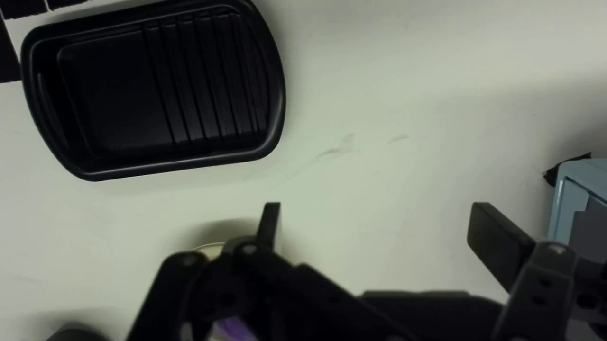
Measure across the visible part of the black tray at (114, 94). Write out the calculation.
Actual span ≈ 25.5 cm
Opposite edges: (27, 104), (282, 70)
Span in the image = √((282 - 27)² + (104 - 70)²) = 257 px
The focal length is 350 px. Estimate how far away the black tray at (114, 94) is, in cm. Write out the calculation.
Distance from the camera = focal length × actual span / span in the image = 350 × 25.5 / 257 = 34.7 cm
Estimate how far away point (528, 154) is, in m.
0.340
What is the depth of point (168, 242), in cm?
41.7
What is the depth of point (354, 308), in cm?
8.2
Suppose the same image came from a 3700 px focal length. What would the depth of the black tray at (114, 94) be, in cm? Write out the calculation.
Distance from the camera = focal length × actual span / span in the image = 3700 × 25.5 / 257 = 367.1 cm
